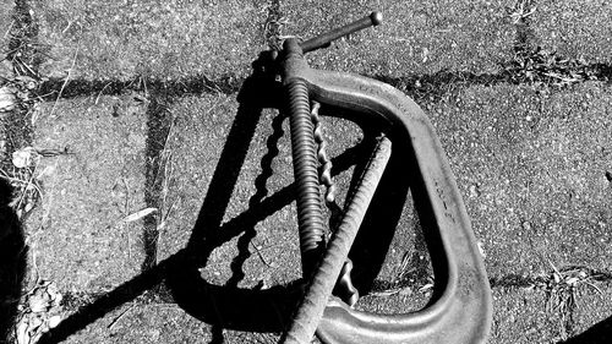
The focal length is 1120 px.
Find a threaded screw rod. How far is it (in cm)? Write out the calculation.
Position in the image: (305, 176)
Opposite edges: (298, 78), (310, 274)
Size in the image = sqrt((310 - 298)**2 + (274 - 78)**2) = 196 px
True size ~ 14.8 cm
Depth = focal length * true size / size in the image = 1120 * 14.8 / 196 = 84.6 cm
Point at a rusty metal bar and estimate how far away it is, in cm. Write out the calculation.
Position in the image: (337, 252)
Opposite edges: (295, 343), (388, 140)
Size in the image = sqrt((388 - 295)**2 + (343 - 140)**2) = 223 px
True size ~ 15.5 cm
Depth = focal length * true size / size in the image = 1120 * 15.5 / 223 = 77.8 cm
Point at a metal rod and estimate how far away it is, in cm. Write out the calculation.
Position in the image: (340, 32)
Opposite edges: (302, 48), (381, 15)
Size in the image = sqrt((381 - 302)**2 + (48 - 15)**2) = 86 px
True size ~ 7.2 cm
Depth = focal length * true size / size in the image = 1120 * 7.2 / 86 = 93.8 cm
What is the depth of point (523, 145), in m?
1.008
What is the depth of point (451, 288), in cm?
85.5
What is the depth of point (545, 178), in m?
1.000
